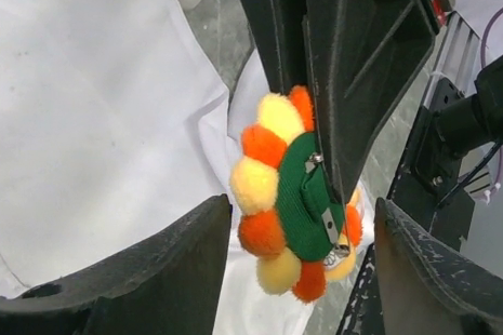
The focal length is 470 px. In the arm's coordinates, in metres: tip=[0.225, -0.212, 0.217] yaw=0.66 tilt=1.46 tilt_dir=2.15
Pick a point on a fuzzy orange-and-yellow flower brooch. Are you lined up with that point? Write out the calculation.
Fuzzy orange-and-yellow flower brooch: at (300, 230)
Where the gripper would land if lowered vertically: (300, 207)
Error right in the picture ~ 0.001 m
Error up in the picture ~ -0.007 m
Picture right, in the arm's axes = (cos(yaw), sin(yaw)) = (cos(0.66), sin(0.66)) = (0.790, 0.613)
Picture up, in the arm's axes = (-sin(yaw), cos(yaw)) = (-0.613, 0.790)
Move = error right * picture right + error up * picture up = 0.001 * (0.790, 0.613) + (-0.007) * (-0.613, 0.790) = (0.005, -0.005) m
Goal = tip + move = (0.225, -0.212) + (0.005, -0.005) = (0.230, -0.217) m
Distance to move = sqrt(0.005**2 + (-0.005)**2) = 0.007 m
Lined up (within 0.02 m)? 0.007 < 0.02, so yes
